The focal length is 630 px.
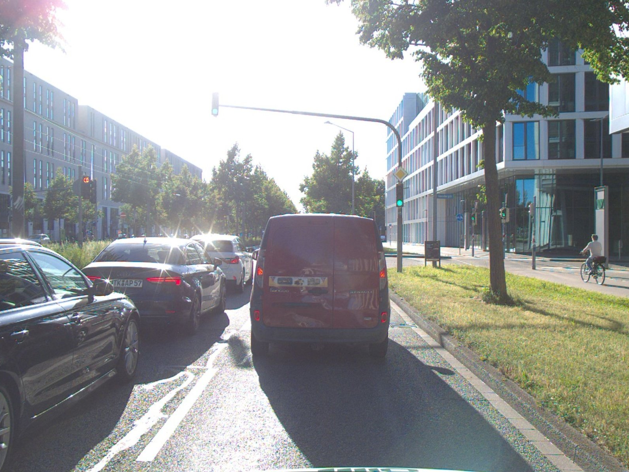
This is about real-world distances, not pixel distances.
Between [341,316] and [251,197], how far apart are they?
6145 cm

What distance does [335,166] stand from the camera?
66597 millimetres

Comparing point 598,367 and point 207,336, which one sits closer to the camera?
point 598,367

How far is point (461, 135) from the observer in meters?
64.8

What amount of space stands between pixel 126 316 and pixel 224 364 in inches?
68.4

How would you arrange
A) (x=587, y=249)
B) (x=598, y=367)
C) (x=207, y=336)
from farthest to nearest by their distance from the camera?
(x=587, y=249)
(x=207, y=336)
(x=598, y=367)

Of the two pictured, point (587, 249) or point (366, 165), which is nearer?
point (587, 249)

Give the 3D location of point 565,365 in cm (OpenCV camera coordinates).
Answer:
(271, 133, 680)

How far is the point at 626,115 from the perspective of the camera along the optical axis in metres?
31.5

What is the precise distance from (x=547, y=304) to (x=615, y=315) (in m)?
2.27

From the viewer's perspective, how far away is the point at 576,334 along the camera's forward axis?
29.8 ft

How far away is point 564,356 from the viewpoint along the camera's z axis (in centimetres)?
729

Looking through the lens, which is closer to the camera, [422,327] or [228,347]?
[228,347]

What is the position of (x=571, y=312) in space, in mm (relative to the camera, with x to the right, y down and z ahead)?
(4814, 1371, 11757)

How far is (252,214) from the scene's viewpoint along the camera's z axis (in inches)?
3041

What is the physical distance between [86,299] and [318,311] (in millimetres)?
2993

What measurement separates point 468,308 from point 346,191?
54.6 meters

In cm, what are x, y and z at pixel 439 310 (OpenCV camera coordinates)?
(231, 131, 1169)

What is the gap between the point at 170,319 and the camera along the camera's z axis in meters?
8.94

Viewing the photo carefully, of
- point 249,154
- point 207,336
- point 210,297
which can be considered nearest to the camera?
point 207,336

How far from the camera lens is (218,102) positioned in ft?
75.8

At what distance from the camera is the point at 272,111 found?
23468 millimetres

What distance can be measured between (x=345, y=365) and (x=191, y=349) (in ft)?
7.33
